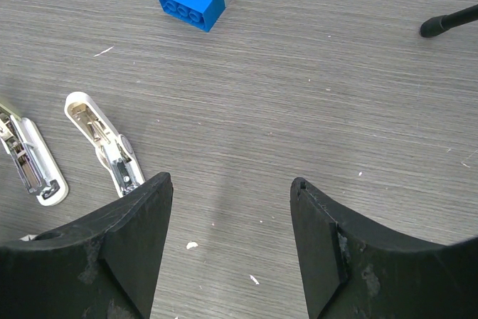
Prompt: How far to the side of the end effector does the stubby white stapler seen at [115, 154] lie (centimetres)? Tell me briefly.
Response: Approximately 11.3cm to the left.

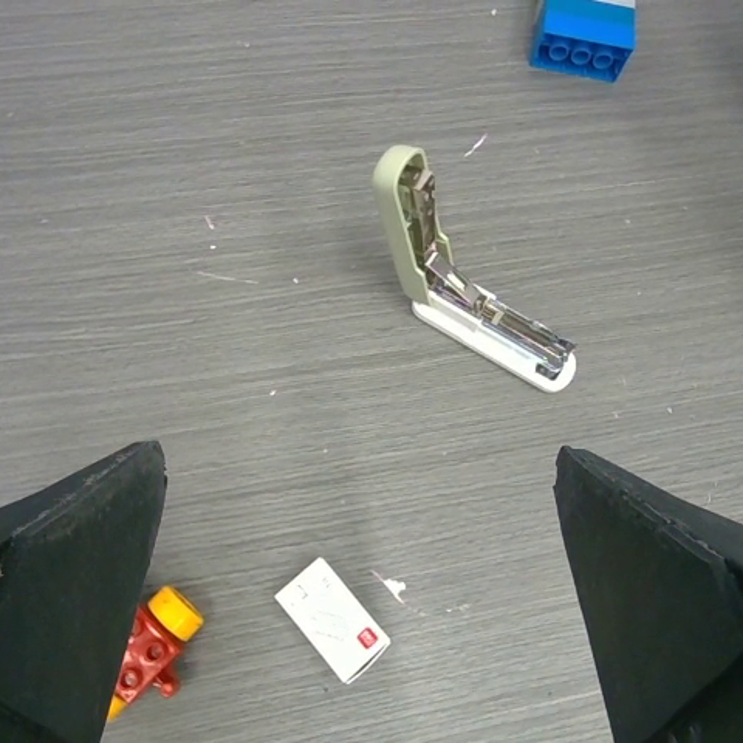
Prompt: How far to the side of the end effector does the red-yellow toy lie (centimetres)? Tell me briefly.
Response: Approximately 9.4cm to the left.

